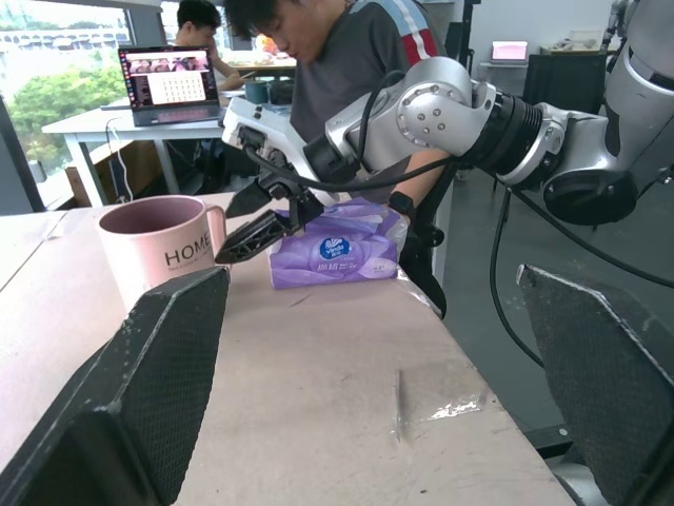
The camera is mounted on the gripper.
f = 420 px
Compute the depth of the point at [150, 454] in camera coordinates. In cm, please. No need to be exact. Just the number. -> 6
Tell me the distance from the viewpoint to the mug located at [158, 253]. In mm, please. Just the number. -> 299
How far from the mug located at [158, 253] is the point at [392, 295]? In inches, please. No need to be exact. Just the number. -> 8
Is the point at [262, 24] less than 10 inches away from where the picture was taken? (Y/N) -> N.
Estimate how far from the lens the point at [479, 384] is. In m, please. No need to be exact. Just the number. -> 0.29
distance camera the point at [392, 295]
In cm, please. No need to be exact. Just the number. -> 38
